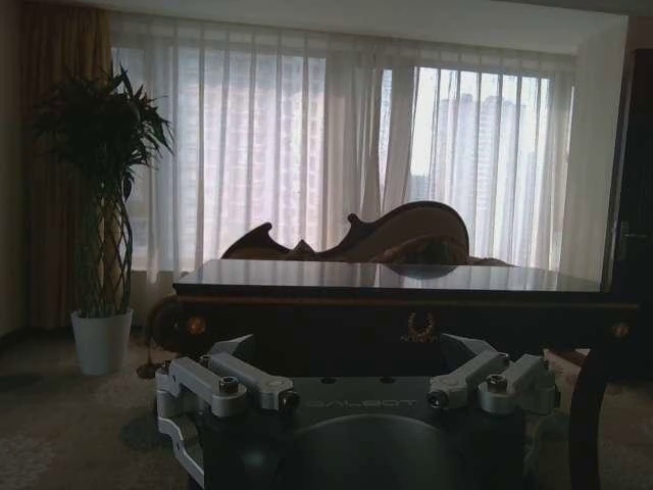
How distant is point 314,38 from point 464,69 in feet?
4.03

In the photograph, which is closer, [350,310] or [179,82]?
[350,310]

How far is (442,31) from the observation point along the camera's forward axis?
9.072 feet

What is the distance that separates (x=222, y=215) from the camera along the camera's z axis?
308.5cm

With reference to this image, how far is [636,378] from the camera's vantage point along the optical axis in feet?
8.07

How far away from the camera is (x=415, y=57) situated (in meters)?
3.17

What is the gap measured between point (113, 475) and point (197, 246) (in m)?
1.85

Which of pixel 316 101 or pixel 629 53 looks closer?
pixel 629 53

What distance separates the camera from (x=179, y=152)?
3.00 m

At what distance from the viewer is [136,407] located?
191.6 centimetres

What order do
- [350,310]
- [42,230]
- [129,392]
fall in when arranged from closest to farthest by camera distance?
[350,310], [129,392], [42,230]

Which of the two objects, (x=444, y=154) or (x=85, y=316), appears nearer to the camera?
(x=85, y=316)

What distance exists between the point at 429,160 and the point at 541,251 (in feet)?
4.20

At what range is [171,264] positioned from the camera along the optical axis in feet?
10.09

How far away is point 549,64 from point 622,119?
118.2 cm

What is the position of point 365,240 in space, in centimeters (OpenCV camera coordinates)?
(24.8, -5.6, 262.0)

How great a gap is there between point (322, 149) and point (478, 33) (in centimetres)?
134.8

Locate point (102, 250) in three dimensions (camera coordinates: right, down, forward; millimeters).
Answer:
(-1318, 10, 2341)

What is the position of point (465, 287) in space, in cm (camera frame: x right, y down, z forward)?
(34.2, 9.5, 99.3)

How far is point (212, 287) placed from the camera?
88.2 cm

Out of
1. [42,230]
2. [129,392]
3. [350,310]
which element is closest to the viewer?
[350,310]

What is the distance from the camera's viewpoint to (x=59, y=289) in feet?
9.25

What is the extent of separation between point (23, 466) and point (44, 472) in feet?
0.32
